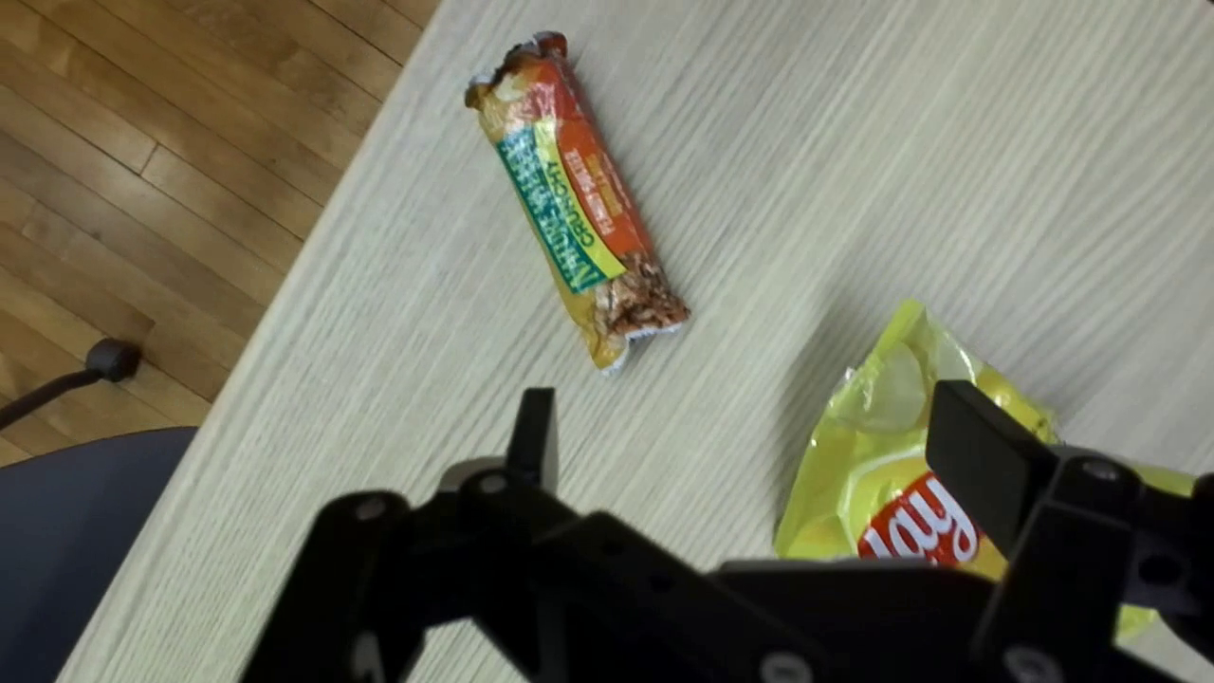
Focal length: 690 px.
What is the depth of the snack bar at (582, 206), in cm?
26.7
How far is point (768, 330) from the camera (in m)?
0.301
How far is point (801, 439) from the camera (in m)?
0.307
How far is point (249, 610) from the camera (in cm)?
32.4
